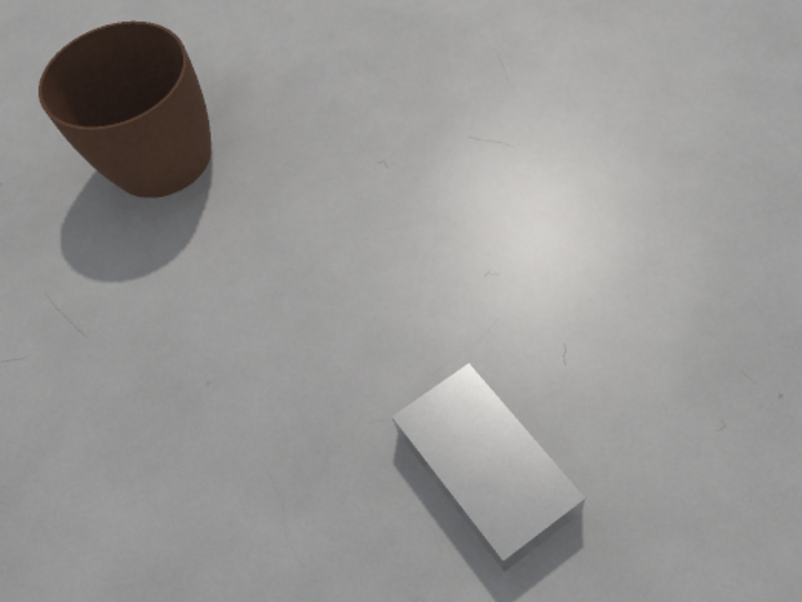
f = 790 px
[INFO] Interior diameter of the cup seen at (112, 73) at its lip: 6 cm
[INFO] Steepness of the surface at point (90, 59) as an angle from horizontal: 88 degrees
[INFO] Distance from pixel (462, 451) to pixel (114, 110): 23 cm
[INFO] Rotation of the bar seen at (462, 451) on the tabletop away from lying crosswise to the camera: 56 degrees
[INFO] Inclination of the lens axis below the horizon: 57 degrees
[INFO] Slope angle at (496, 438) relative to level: 0 degrees
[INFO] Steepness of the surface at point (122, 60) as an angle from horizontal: 85 degrees
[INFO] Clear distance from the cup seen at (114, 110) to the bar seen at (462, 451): 15 cm
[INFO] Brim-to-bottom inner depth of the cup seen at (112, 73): 5 cm
